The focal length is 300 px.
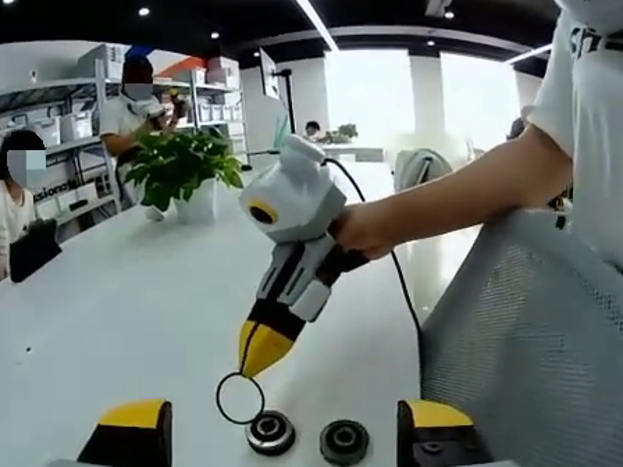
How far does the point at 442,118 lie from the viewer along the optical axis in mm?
5094

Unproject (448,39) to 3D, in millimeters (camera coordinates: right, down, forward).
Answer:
(2665, -3839, 4326)

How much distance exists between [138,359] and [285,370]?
0.199 m

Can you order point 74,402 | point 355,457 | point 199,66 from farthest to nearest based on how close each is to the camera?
1. point 199,66
2. point 74,402
3. point 355,457

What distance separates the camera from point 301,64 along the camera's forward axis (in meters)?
5.306

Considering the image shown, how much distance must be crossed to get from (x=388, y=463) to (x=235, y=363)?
206mm

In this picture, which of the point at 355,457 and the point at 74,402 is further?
the point at 74,402

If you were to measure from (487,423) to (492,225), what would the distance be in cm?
20.8

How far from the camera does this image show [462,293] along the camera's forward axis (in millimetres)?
301

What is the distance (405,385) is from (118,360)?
0.361m

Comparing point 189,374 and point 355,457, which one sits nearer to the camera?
point 355,457

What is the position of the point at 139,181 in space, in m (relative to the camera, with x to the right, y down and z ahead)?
(-0.491, -0.165, 0.740)

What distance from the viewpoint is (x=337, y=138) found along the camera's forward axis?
449.5 cm

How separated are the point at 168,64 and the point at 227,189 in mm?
3661

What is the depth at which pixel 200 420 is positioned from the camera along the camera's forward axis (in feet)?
0.758

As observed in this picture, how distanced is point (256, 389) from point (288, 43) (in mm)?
6243

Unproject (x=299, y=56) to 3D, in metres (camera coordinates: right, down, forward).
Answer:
(-0.184, -3.643, 5.220)

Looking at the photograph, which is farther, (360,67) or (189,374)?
(360,67)

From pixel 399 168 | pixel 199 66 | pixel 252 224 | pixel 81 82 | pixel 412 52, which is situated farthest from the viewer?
pixel 412 52

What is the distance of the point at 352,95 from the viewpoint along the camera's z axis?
5.293 m

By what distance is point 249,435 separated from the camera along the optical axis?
0.667 feet

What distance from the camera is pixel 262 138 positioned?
18.097 ft

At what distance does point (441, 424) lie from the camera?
78 mm
